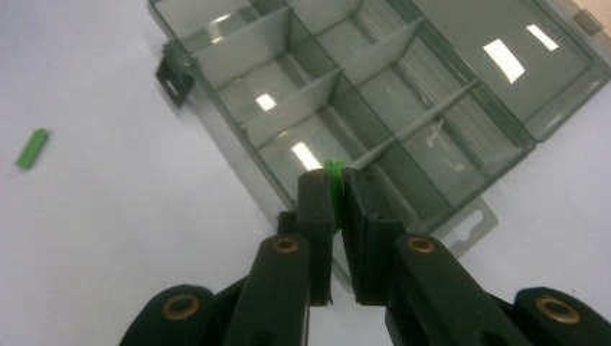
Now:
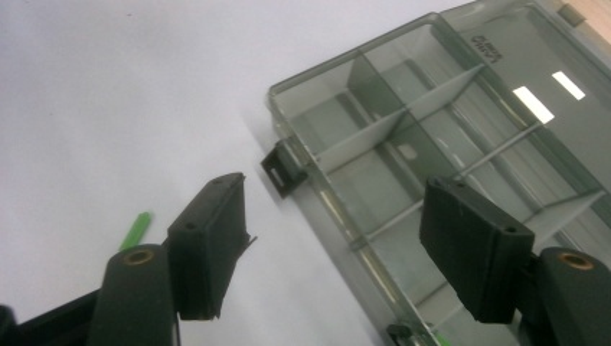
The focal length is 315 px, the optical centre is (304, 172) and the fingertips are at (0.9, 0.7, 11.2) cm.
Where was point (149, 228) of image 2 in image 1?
[48, 144]
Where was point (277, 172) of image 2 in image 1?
[171, 83]
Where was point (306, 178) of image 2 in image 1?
[193, 81]
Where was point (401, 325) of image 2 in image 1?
[289, 211]
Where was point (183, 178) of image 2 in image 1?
[81, 96]
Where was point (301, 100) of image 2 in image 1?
[195, 11]
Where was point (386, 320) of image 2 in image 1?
[277, 210]
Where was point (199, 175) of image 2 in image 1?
[98, 93]
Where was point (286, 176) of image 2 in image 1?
[177, 84]
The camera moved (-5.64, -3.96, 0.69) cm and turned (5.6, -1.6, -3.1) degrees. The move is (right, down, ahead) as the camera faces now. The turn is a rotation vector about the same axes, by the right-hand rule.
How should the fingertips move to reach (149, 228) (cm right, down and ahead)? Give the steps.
Match in image 1: (48, 144)
Lens distortion: small
With the camera's turn undone = (48, 144) rotated by (-5.6, 1.6, 3.1) degrees = (65, 162)
Shift in x = 65 - 149 = -84 px
Pixels from centre = 65 - 304 = -239 px
Depth = (focal length × move right - pixels from centre × move ahead) / shift = (315 × (-5.64) - (-239) × 0.69) / (-84) = (-1776.6 - (-164.91)) / (-84) = -1611.69 / (-84) = 19.2 cm
Right of the camera = (x - centre x) × depth / focal length = (149 - 304) × 19.2 / 315 = -9.4 cm
Down from the camera = (y - centre y) × depth / focal length = (228 - 172) × 19.2 / 315 = 3.4 cm
Offset = (right, down, depth) - fingertips = (-9.4, 3.4, 19.2) - (0.9, 0.7, 11.2) = (-10.3, 2.7, 8.0) cm
Would closing now pinch that exact spot? no
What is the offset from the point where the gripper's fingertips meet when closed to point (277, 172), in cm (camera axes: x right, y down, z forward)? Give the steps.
Match in image 1: (171, 83)
Lens distortion: small
With the camera's turn undone = (171, 83) rotated by (-5.6, 1.6, 3.1) degrees = (188, 110)
Shift in x = 188 - 277 = -89 px
Pixels from centre = 188 - 304 = -116 px
Depth = (focal length × move right - pixels from centre × move ahead) / shift = (315 × (-5.64) - (-116) × 0.69) / (-89) = (-1776.6 - (-80.04)) / (-89) = -1696.56 / (-89) = 19.1 cm
Right of the camera = (x - centre x) × depth / focal length = (277 - 304) × 19.1 / 315 = -1.6 cm
Down from the camera = (y - centre y) × depth / focal length = (172 - 172) × 19.1 / 315 = 0.0 cm
Offset = (right, down, depth) - fingertips = (-1.6, 0.0, 19.1) - (0.9, 0.7, 11.2) = (-2.5, -0.7, 7.9) cm
Would closing now pinch that exact spot? no
